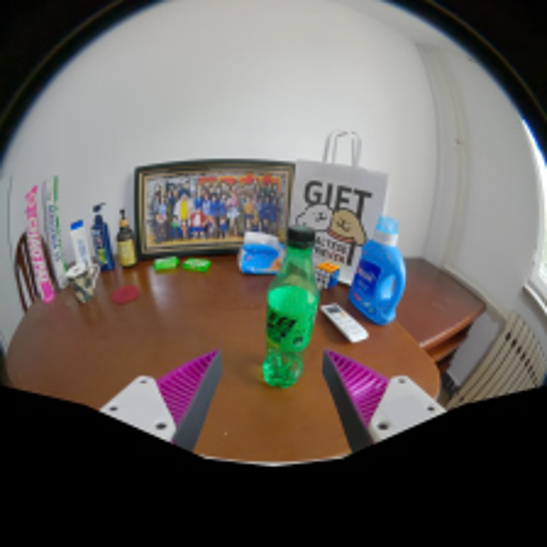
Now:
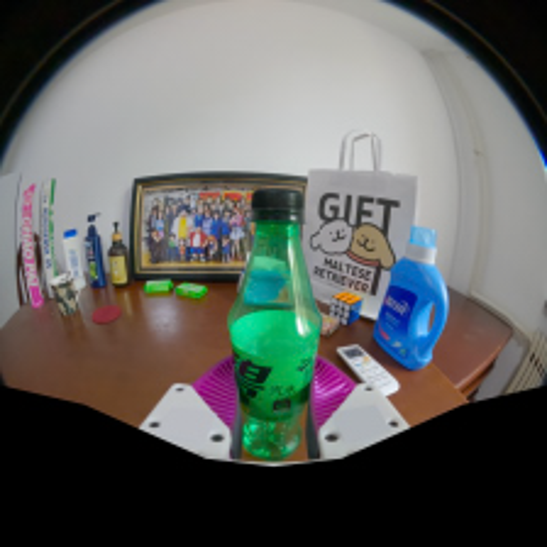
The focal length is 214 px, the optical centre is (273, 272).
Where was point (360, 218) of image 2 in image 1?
[339, 204]
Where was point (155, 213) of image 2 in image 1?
[157, 198]
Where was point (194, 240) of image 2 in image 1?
[194, 220]
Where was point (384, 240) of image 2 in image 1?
[358, 223]
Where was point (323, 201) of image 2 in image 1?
[308, 187]
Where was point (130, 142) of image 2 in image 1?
[127, 132]
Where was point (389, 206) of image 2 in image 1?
[363, 196]
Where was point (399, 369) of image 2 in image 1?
[368, 323]
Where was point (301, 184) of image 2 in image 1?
[288, 168]
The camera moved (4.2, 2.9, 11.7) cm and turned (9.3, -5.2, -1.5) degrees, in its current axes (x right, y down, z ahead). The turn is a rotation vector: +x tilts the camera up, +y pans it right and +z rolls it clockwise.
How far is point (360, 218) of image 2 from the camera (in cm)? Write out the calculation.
Match in image 1: (339, 204)
Lens distortion: too large to triangulate
Depth ≈ 46.3 cm
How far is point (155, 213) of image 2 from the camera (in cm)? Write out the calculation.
Match in image 1: (157, 198)
Lens distortion: too large to triangulate
Depth ≈ 61.5 cm
